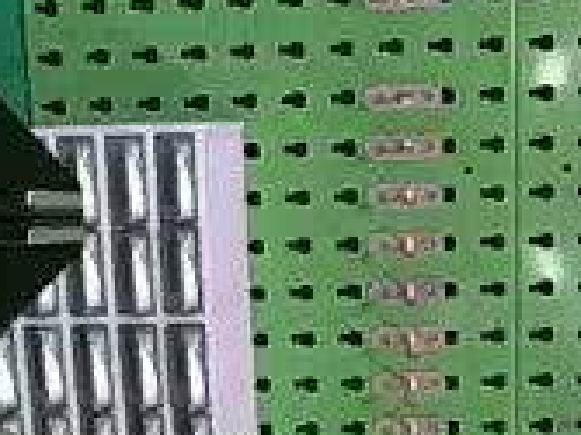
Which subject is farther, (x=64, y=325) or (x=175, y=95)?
(x=175, y=95)

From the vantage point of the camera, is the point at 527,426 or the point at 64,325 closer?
the point at 64,325

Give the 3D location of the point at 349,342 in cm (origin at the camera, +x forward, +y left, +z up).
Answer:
(80.7, -6.6, -13.5)

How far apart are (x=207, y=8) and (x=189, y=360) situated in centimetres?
35.0

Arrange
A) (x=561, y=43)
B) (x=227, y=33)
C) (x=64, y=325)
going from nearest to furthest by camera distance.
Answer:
(x=64, y=325) < (x=561, y=43) < (x=227, y=33)

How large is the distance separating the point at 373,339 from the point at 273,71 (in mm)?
296

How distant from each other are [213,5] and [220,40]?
35 millimetres

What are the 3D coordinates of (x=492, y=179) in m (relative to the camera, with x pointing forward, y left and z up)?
(0.747, -0.206, 0.039)

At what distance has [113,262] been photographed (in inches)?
25.82

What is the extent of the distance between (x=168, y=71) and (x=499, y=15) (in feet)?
1.108

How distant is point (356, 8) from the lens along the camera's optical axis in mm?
746

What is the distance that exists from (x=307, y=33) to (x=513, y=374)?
41.2cm

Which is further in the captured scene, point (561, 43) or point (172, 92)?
point (172, 92)

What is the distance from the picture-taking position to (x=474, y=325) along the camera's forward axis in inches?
30.29

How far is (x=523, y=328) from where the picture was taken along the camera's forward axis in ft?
2.501

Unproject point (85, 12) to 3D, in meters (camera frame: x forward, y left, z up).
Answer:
(0.787, 0.204, 0.208)

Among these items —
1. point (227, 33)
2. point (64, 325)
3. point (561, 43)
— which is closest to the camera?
point (64, 325)

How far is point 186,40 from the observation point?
776mm

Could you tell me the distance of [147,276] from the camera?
652 mm

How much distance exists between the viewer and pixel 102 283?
2.160ft

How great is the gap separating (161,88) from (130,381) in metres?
0.296

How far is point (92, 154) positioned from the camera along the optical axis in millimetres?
646

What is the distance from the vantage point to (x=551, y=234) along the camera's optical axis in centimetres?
74.6
